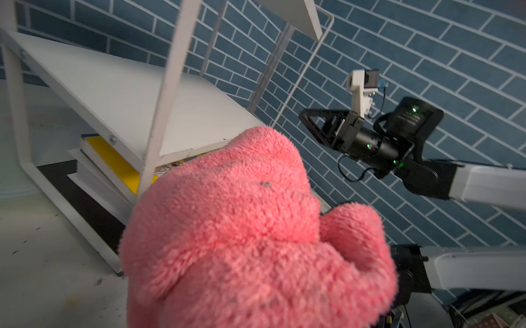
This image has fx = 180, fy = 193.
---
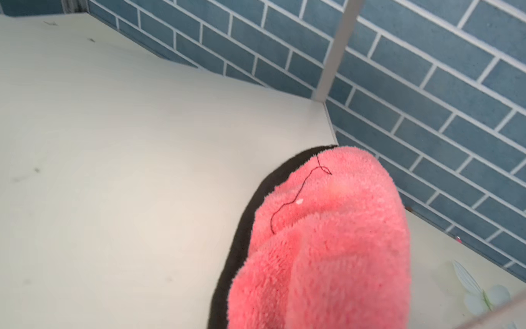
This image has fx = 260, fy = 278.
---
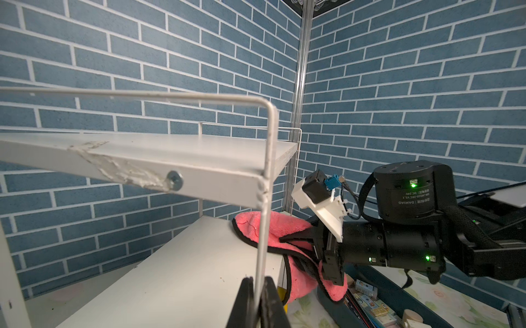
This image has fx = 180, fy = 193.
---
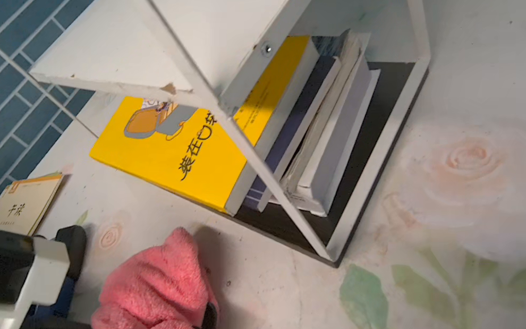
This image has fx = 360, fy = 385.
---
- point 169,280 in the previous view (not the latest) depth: 9 in
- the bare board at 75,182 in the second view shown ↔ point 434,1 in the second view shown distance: 17 in
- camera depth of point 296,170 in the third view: 35 in
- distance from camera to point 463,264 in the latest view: 10 in
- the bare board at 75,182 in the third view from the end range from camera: 5 in
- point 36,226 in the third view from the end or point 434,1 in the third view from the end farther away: point 434,1 in the third view from the end
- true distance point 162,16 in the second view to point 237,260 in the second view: 23 in
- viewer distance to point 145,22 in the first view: 18 in
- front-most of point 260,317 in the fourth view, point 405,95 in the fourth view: point 260,317 in the fourth view
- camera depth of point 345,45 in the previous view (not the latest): 28 in
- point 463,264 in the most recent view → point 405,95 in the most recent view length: 6 in
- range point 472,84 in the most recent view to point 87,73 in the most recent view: 13 in
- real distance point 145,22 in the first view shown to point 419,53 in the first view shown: 30 in
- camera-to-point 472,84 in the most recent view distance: 13 in
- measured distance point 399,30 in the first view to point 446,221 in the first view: 22 in
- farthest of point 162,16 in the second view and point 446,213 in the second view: point 162,16 in the second view
